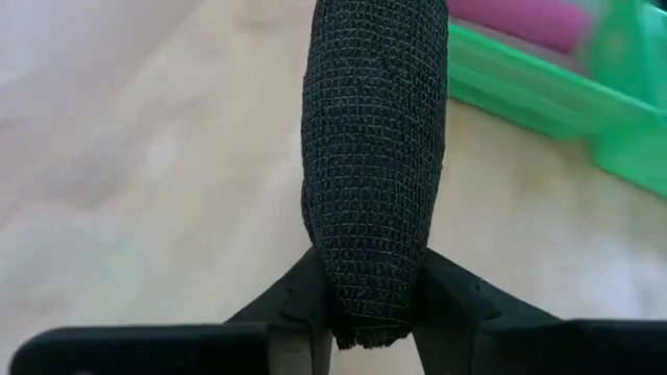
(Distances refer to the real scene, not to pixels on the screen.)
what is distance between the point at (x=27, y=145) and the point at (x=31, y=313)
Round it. Around 8 centimetres
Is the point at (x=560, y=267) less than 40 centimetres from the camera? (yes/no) Yes
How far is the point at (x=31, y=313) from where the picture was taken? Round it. Around 14 centimetres
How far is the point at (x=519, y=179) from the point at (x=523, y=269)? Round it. Around 6 centimetres
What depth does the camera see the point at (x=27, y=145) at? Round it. Around 16 centimetres
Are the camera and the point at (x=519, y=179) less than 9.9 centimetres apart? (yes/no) No
